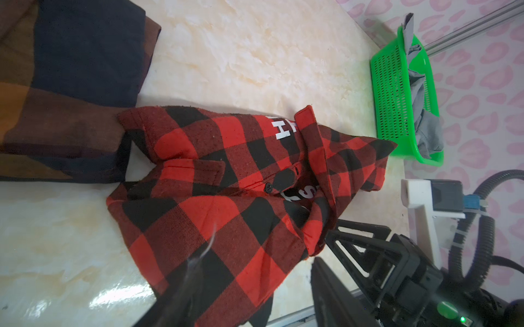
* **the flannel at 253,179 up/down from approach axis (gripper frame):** down: 0.03 meters
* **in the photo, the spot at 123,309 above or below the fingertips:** below
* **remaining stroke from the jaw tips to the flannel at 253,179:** 0.13 meters
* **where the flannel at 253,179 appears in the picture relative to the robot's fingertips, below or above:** above
